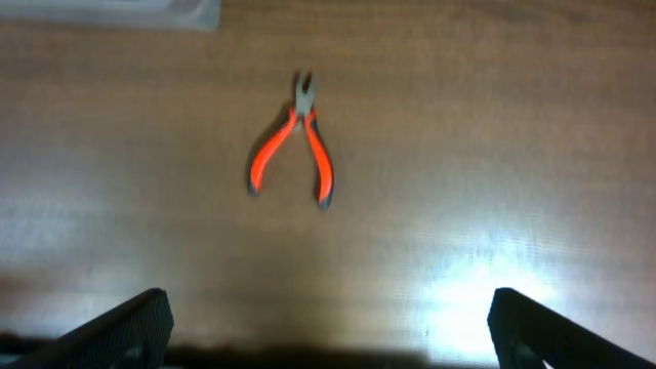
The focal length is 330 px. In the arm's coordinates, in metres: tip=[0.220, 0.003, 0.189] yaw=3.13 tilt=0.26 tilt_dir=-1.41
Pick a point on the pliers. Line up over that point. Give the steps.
Pliers: at (301, 114)
Going straight down, the gripper lands at: (336, 183)
Error right in the picture ≈ -0.030 m
Error up in the picture ≈ 0.060 m
Picture right, in the arm's axes = (cos(yaw), sin(yaw)) = (cos(3.13), sin(3.13)) = (-1.000, 0.012)
Picture up, in the arm's axes = (-sin(yaw), cos(yaw)) = (-0.012, -1.000)
Move = error right × picture right + error up × picture up = -0.030 × (-1.000, 0.012) + 0.060 × (-0.012, -1.000) = (0.029, -0.060) m
New position = tip + move = (0.220, 0.003) + (0.029, -0.060) = (0.249, -0.057) m
Distance to move = √(0.029² + (-0.060)²) = 0.067 m
Lined up already (within 0.02 m)? 0.067 ≥ 0.02, so no
